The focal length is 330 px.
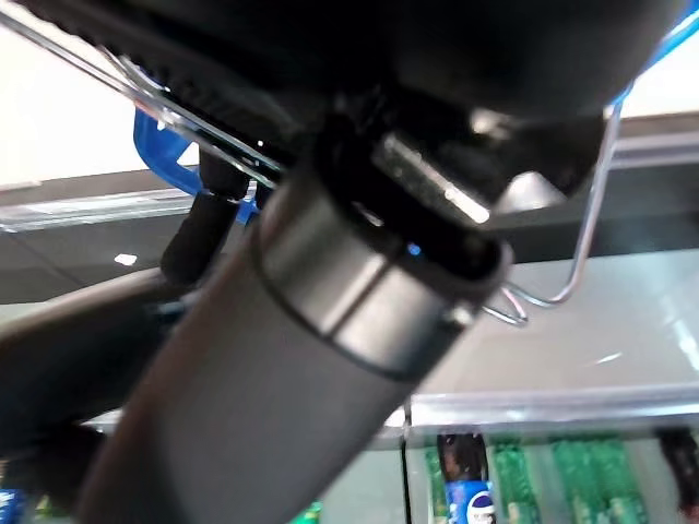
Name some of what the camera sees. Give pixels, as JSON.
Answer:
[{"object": "wire handle", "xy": [584, 237]}]

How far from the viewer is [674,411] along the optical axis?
409 mm

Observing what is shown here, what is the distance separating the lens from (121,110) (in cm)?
63.7

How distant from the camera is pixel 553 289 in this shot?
773 millimetres
